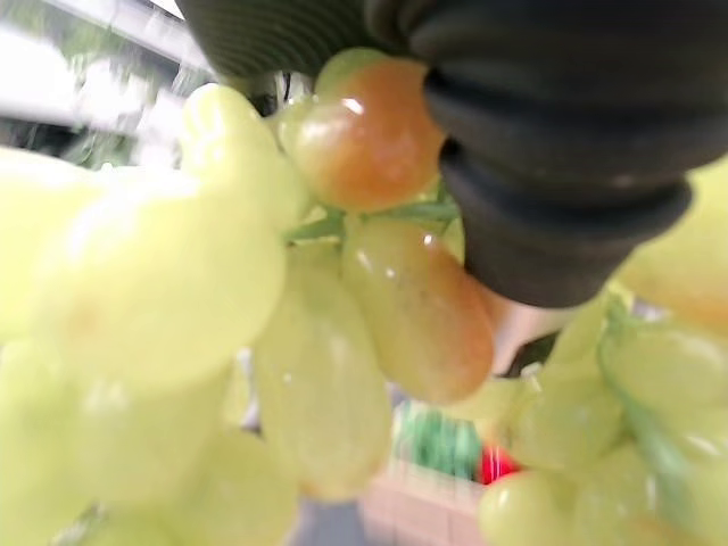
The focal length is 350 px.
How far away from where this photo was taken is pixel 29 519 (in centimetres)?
6.1

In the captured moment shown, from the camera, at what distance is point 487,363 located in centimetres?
7.5

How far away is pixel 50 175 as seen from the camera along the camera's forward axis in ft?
0.218

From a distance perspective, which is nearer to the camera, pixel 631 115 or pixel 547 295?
pixel 631 115

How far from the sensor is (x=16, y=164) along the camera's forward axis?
66mm

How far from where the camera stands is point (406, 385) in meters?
0.078

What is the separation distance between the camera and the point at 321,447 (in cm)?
7.5

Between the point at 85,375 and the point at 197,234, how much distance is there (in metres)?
0.031

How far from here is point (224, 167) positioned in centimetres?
7.5

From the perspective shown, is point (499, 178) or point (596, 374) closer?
point (499, 178)

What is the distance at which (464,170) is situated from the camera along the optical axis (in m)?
0.068

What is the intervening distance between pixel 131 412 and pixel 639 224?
0.094 m

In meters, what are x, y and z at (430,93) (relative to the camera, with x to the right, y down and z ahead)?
(0.010, -0.035, 0.062)

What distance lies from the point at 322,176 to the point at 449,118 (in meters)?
0.031

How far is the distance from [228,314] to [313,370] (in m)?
0.020

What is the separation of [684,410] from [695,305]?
0.91 inches

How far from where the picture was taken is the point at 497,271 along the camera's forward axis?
7.3 centimetres

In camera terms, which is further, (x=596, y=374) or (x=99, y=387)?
(x=596, y=374)

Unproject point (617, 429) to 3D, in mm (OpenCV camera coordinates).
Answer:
(57, 31, 83)

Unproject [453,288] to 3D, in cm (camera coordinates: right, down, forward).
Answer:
(1.7, -0.1, 7.5)

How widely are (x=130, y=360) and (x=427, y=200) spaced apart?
0.069 meters
